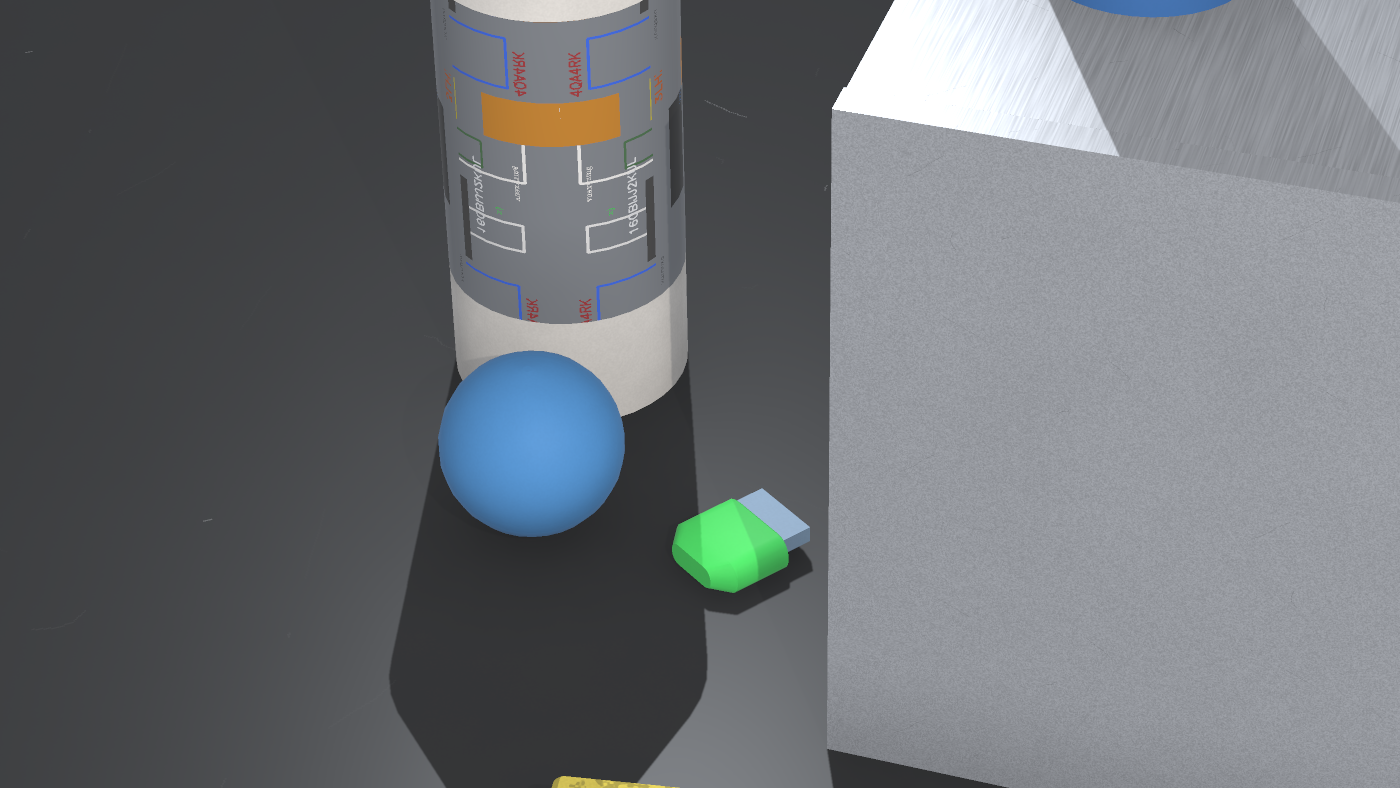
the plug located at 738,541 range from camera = 42 in
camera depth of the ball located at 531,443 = 42 in
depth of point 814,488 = 44 in
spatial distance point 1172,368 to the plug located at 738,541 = 8 in
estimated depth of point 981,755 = 39 in
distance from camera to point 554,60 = 41 in
